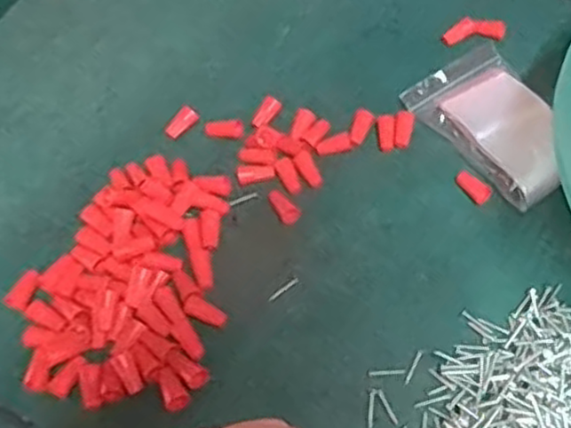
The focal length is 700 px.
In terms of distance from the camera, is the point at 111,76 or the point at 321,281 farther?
the point at 111,76

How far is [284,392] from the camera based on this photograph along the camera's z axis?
37.7cm

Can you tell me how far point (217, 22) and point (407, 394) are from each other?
0.319 meters

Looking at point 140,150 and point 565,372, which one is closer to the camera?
point 565,372

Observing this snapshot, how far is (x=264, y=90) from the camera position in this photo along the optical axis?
50.1 cm

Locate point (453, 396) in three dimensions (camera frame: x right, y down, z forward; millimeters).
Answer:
(86, 94, 350)

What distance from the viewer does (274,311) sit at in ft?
1.334

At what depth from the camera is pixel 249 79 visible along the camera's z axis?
0.507 meters

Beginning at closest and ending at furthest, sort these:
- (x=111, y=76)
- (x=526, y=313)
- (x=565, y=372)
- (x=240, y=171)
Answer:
1. (x=565, y=372)
2. (x=526, y=313)
3. (x=240, y=171)
4. (x=111, y=76)

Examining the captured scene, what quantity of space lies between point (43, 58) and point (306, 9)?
0.188 metres

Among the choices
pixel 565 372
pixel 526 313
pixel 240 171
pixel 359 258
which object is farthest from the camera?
pixel 240 171

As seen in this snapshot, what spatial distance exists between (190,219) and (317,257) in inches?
3.17

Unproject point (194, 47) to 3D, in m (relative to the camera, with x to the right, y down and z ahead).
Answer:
(-0.060, -0.118, 0.536)

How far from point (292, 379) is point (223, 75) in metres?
0.232

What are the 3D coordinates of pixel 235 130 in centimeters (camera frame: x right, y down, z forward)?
(-2.8, -5.3, 48.2)

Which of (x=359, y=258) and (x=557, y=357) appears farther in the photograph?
(x=359, y=258)

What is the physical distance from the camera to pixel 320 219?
1.408 feet

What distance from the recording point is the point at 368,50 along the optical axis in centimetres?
49.9

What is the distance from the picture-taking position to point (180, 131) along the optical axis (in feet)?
1.614

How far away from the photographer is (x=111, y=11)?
1.901ft

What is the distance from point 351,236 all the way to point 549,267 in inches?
4.61

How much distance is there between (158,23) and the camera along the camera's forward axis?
0.557 meters

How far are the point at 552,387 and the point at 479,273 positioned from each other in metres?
0.084
